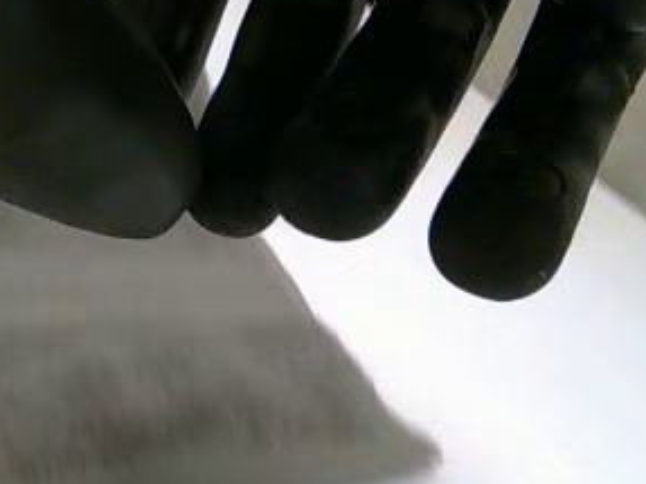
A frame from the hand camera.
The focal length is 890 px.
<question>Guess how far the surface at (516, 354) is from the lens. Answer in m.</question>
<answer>0.377 m.</answer>
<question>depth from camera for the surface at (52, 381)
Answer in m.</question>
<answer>0.229 m.</answer>
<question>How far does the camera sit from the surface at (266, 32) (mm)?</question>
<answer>134 mm.</answer>
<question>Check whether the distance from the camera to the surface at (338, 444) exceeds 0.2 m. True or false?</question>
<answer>True.</answer>
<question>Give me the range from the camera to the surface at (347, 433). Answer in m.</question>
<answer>0.272 m.</answer>
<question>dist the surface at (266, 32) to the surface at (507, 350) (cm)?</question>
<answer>26.9 cm.</answer>
